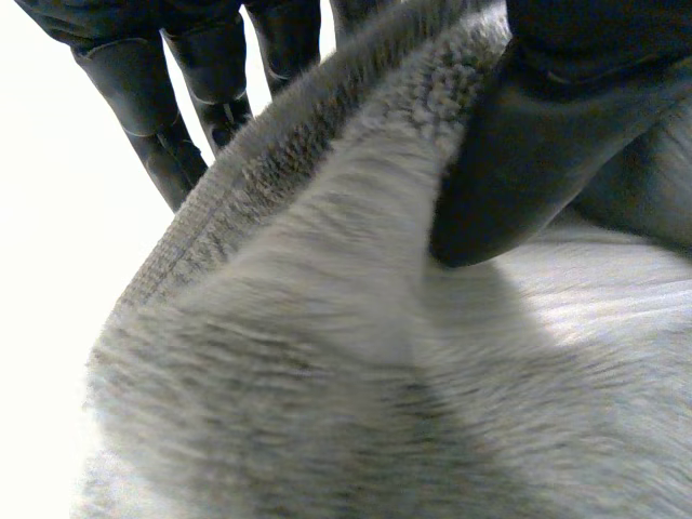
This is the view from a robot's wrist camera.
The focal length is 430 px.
Guess how far point (x=22, y=315) is from the lens.
Maybe 0.401 m.
What's the depth of point (x=111, y=137) in this frame?
That's 0.489 m.
depth of point (x=65, y=124)
Roughly 0.463 m.
